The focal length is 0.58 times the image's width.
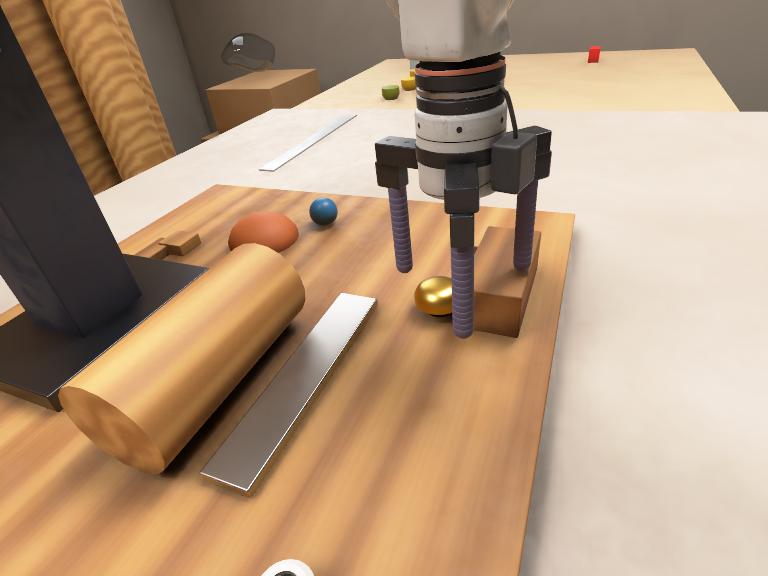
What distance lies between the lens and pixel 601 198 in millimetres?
724

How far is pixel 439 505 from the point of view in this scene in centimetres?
31.5

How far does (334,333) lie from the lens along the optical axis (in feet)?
1.510

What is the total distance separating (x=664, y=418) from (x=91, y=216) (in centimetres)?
56.6

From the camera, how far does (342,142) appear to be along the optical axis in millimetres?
1090

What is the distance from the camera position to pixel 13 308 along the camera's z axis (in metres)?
0.575

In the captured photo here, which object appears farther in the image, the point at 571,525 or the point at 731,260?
the point at 731,260

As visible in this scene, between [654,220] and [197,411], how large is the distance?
0.639 metres

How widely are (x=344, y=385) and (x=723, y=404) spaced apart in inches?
12.86

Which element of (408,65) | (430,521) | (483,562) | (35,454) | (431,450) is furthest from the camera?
(408,65)

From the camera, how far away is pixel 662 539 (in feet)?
1.007

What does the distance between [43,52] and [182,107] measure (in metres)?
1.758

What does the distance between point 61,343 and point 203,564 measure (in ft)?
0.987

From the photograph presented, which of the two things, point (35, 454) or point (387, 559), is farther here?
point (35, 454)

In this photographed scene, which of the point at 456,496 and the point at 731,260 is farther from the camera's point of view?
the point at 731,260

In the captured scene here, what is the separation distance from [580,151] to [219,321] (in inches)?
31.28

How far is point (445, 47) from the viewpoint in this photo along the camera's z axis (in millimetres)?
287

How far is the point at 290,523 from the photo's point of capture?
0.314 metres

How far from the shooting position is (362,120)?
1.232m

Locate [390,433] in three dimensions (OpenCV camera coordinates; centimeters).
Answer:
(0.5, 11.7, 36.7)

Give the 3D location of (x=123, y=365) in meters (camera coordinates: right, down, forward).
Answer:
(-0.185, 0.055, 0.325)

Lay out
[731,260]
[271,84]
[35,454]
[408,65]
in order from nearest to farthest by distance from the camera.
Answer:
1. [35,454]
2. [731,260]
3. [408,65]
4. [271,84]

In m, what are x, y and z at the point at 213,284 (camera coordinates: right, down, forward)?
(-0.150, -0.003, 0.401)
